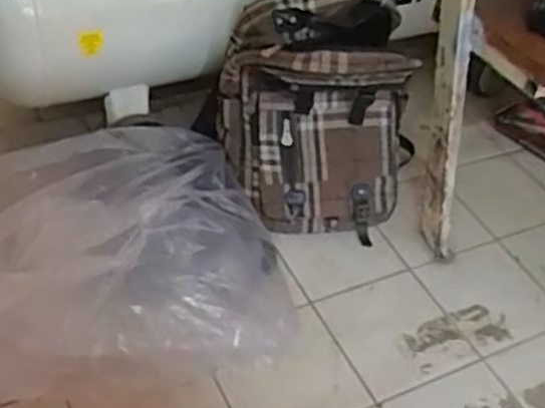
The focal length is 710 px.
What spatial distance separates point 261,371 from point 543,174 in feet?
2.323

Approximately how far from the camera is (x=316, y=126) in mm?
1186

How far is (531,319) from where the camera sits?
3.752ft

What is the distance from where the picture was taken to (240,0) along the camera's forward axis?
3.702ft

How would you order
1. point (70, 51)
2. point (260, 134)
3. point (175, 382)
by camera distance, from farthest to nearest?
1. point (260, 134)
2. point (70, 51)
3. point (175, 382)

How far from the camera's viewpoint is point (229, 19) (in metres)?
1.124

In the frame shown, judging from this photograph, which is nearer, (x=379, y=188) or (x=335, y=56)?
(x=335, y=56)

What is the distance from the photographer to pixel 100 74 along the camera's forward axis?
3.610 ft

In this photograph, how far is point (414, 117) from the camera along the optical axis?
1517 millimetres

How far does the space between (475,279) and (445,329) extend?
0.129 m

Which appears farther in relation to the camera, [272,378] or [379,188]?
[379,188]

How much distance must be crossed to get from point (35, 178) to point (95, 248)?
14.9cm

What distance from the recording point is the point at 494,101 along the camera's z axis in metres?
1.495

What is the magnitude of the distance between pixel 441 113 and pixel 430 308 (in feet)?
1.025

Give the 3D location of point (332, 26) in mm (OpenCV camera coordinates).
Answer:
(91, -268, 1072)

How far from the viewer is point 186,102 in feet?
4.885

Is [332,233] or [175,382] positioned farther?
[332,233]

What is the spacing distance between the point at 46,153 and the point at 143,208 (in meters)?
0.166

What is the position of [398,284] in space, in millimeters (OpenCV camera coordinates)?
(210, 134, 1186)

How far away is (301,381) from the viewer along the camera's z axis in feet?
3.384

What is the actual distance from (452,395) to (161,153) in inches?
22.15

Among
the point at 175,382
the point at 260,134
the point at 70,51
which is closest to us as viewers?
the point at 175,382

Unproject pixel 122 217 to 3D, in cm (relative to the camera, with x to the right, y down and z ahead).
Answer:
(-19.6, 1.7, 94.0)
